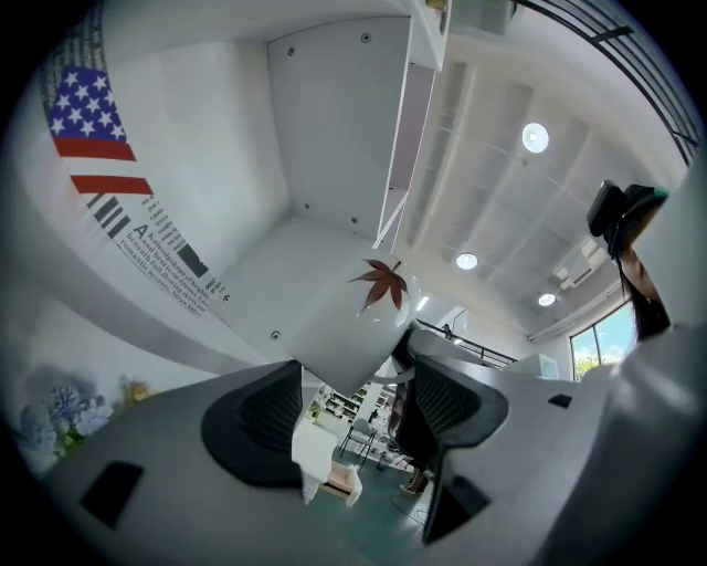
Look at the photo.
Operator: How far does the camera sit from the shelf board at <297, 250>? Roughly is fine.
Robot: Approx. 14 inches.
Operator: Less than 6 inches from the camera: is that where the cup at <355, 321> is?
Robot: Yes.
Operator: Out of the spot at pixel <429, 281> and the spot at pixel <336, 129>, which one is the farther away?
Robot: The spot at pixel <429, 281>.
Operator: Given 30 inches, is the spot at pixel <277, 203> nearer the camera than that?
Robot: Yes.
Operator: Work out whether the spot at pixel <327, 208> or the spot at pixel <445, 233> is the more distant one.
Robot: The spot at pixel <445, 233>.
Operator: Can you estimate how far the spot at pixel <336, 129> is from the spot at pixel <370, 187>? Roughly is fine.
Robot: Approx. 5 inches.
